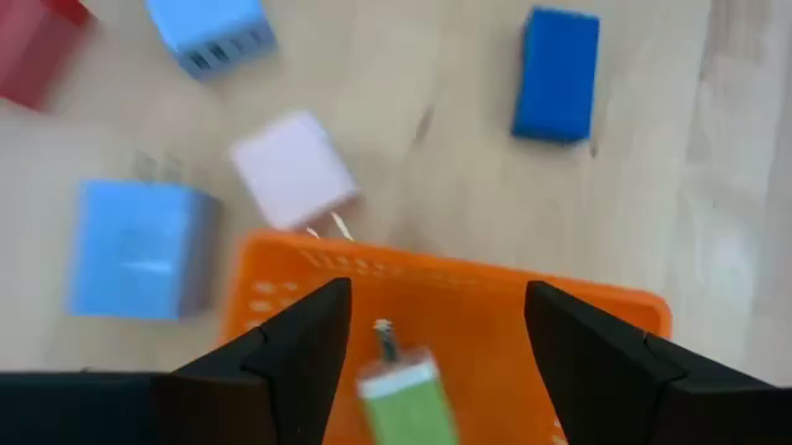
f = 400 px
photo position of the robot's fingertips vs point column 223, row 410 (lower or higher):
Higher
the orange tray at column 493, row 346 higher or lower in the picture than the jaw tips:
Lower
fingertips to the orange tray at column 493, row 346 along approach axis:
0.063 m
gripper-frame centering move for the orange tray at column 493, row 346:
Right: 0.034 m, down: 0.064 m
